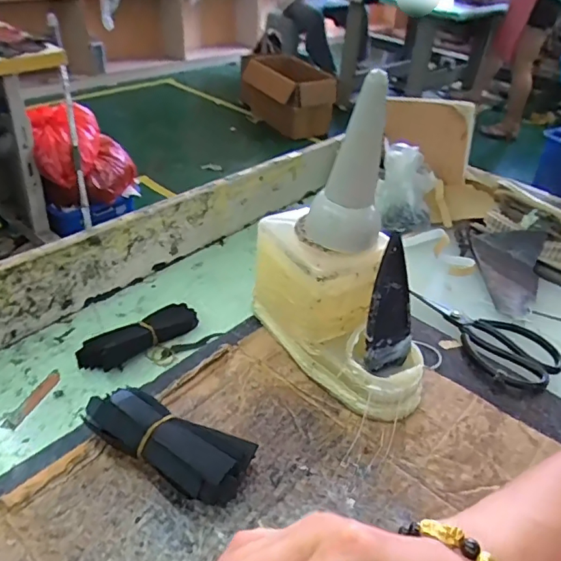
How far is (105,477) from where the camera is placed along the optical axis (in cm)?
40.0

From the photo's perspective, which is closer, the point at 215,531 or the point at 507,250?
the point at 215,531

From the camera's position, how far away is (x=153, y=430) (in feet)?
1.283

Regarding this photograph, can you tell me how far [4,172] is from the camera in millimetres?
1697

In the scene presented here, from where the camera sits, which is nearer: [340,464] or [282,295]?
[340,464]

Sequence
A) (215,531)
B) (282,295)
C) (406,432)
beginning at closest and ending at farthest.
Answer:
(215,531) < (406,432) < (282,295)

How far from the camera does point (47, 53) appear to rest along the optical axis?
4.801 ft

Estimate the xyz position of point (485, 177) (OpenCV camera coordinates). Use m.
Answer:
(0.320, -0.162, 0.797)

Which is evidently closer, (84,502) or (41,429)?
(84,502)

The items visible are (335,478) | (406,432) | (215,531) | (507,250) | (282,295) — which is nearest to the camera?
(215,531)

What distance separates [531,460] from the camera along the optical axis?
1.443 ft

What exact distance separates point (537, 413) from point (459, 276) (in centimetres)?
22.0

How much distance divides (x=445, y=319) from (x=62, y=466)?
1.375 ft

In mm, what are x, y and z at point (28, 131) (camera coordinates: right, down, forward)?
(-769, -456, 1552)

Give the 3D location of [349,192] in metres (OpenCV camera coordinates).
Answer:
(0.069, -0.087, 0.504)

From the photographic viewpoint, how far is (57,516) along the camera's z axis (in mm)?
374

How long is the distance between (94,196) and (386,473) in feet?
5.094

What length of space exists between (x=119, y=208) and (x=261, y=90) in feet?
4.042

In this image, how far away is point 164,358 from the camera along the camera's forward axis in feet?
1.822

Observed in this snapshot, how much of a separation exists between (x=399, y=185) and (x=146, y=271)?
0.381m

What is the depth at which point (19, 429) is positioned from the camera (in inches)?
18.63

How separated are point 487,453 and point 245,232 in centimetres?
46.2

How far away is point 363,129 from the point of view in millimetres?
432
